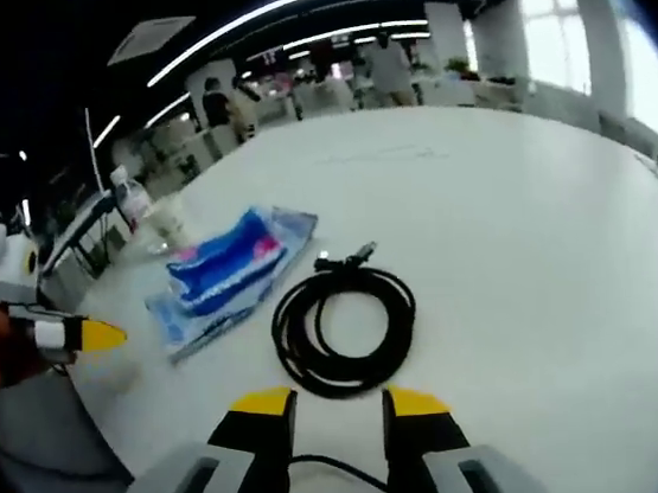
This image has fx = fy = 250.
Prompt: Taking the point at (489, 174) as the reference, how far behind it is the point at (321, 100) in depth (inches)?
Response: 78.4

Prompt: The point at (186, 77) is how far from the camera (inches)?
Response: 123.6

Prompt: Depth of the point at (402, 414) from the viewer (inches)?
Response: 2.9

Prompt: The point at (218, 164) closer than the point at (198, 103)? Answer yes or no.
Response: yes

Prompt: Need depth of the point at (534, 369) from the camera. (in inches)
Response: 4.6

